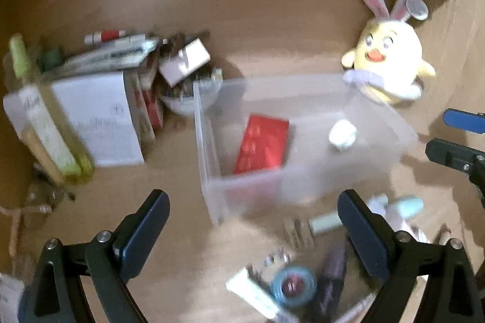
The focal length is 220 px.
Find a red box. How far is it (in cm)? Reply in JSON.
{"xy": [264, 138], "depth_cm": 27.6}
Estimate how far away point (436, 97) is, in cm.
33.1
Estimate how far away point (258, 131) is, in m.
0.281
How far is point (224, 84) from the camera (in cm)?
27.9
